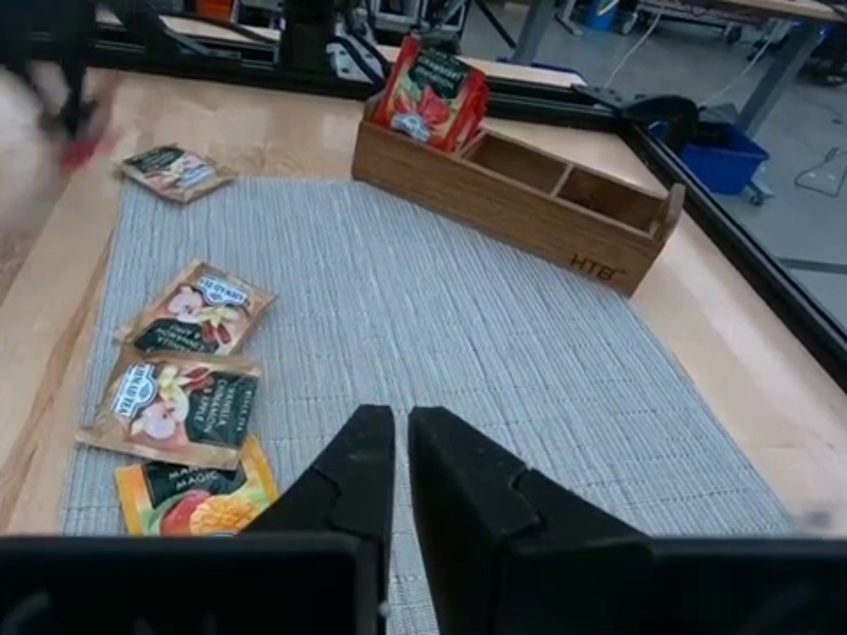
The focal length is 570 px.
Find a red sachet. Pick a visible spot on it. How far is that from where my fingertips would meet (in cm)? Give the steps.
Where the fingertips would meet: pixel (403, 416), depth ≈ 10.9 cm
Red sachet: pixel (429, 87), depth ≈ 44.1 cm
Ahead = object depth - fingertip depth = 44.1 - 10.9 = 33.2 cm
Right of the fingertips ≈ 5.3 cm
Down from the fingertips ≈ -19.8 cm
Distance = √(ahead² + right² + down²) = √(33.2² + 5.3² + (-19.8)²) = 39.0 cm
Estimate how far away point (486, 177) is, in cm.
42.8
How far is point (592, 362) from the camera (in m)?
0.358
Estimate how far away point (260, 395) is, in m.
0.301
